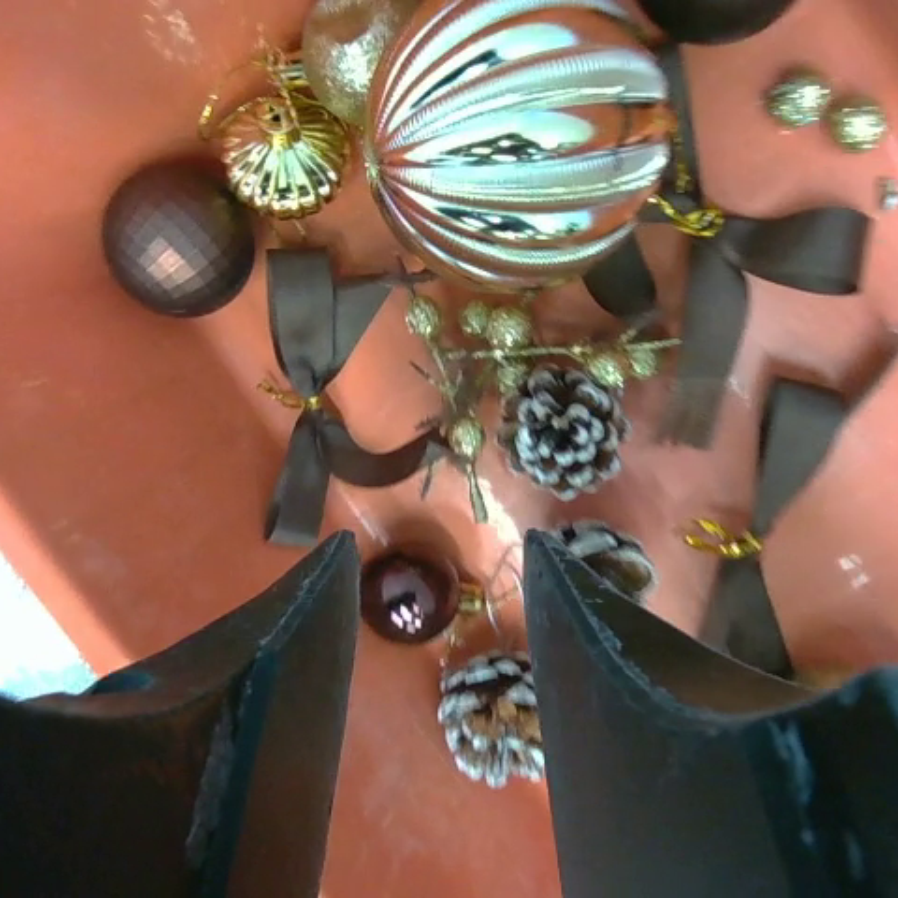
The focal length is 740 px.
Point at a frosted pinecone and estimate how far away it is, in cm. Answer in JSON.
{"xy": [491, 715], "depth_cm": 25.3}
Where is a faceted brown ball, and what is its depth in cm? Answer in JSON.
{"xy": [176, 234], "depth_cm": 22.1}
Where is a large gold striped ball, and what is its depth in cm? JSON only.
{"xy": [517, 131], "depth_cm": 16.2}
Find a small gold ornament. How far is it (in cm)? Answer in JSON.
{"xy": [285, 154], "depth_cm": 21.9}
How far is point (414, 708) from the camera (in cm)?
26.7
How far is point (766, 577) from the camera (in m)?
0.25
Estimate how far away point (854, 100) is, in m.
0.19
